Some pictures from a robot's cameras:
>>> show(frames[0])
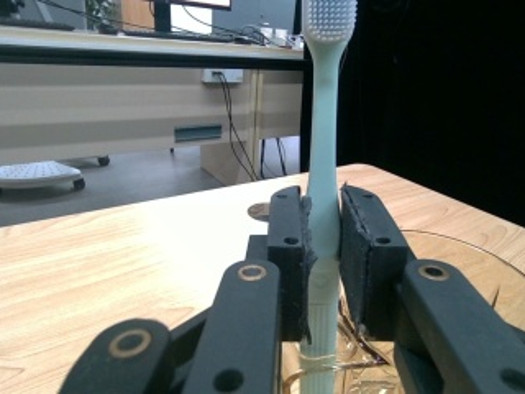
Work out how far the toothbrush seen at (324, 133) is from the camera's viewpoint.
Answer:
9.4cm
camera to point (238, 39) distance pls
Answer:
159.9cm
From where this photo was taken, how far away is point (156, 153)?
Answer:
244.0cm
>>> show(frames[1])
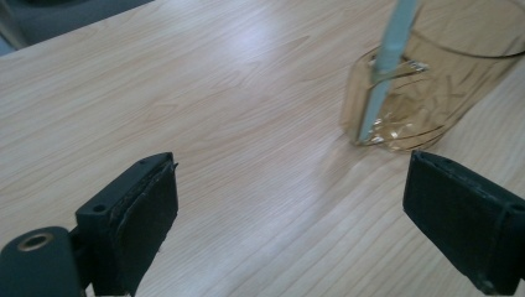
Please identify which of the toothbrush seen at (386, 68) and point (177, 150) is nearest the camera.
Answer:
The toothbrush seen at (386, 68)
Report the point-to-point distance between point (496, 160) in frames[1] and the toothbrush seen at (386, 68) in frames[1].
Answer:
14.6cm
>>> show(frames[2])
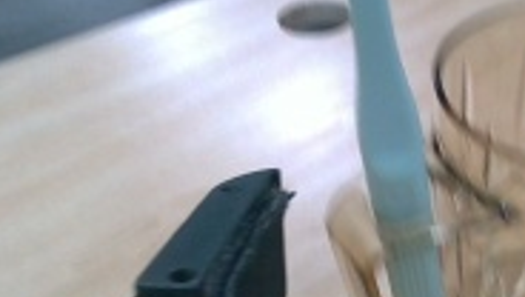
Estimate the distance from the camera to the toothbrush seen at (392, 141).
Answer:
11.3cm
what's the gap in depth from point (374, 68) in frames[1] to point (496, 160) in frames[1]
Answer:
6.1cm
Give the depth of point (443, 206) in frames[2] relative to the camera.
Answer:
14.0cm
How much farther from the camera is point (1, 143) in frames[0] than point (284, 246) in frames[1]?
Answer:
102.5cm
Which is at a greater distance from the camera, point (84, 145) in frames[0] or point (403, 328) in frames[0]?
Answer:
Point (84, 145) in frames[0]
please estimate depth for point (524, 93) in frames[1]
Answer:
25.6cm
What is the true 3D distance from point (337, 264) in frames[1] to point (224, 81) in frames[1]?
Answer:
19.5cm
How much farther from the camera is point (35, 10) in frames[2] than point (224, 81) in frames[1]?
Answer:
169.7cm
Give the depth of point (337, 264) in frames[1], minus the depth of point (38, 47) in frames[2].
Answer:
-159.5cm
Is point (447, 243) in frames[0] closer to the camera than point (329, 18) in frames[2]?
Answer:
Yes
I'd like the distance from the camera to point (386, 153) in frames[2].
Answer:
11.4cm
